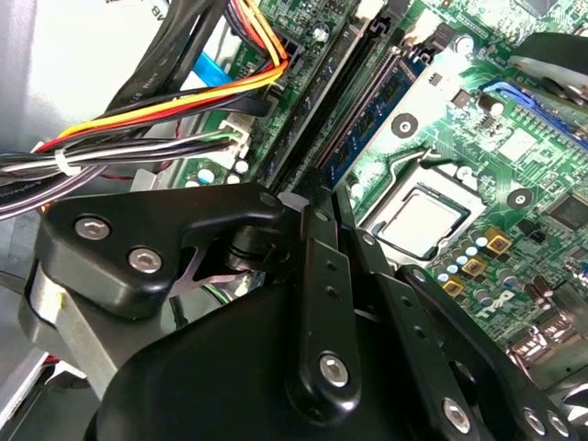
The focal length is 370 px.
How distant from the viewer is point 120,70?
6.79 inches

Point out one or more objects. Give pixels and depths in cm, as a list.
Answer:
- processor (423, 221): 18.8 cm
- ram (362, 115): 16.0 cm

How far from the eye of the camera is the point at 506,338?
243mm

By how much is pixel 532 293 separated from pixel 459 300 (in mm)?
41

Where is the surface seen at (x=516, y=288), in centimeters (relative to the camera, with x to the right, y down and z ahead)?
(13.6, 4.3, 21.9)

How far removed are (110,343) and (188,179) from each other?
0.12 metres

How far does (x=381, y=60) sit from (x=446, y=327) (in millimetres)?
105

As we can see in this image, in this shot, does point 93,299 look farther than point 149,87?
No

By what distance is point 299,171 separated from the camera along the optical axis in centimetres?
17.6

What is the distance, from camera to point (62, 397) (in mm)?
217

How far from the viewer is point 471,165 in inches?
6.94

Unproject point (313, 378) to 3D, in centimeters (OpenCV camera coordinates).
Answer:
(0.4, 2.7, 6.2)

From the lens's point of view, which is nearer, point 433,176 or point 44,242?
point 44,242

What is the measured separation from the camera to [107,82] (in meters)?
0.18

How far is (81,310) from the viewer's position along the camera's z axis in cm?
7.0

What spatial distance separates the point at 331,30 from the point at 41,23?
0.434ft

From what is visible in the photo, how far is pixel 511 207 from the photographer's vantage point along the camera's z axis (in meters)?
0.19

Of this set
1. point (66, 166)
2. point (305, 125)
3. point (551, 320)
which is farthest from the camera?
point (551, 320)
